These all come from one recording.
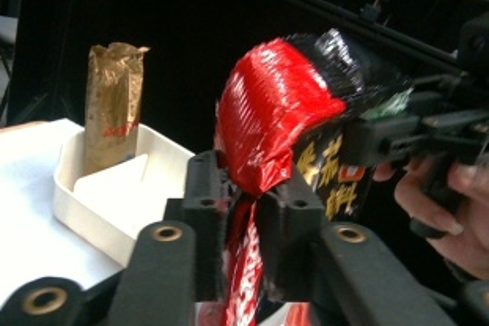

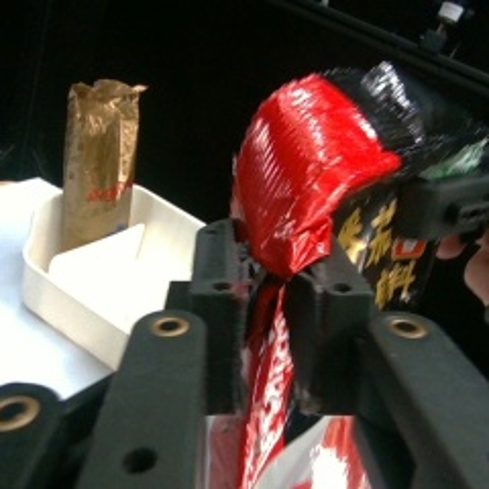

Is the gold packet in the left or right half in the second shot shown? left
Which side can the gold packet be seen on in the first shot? left
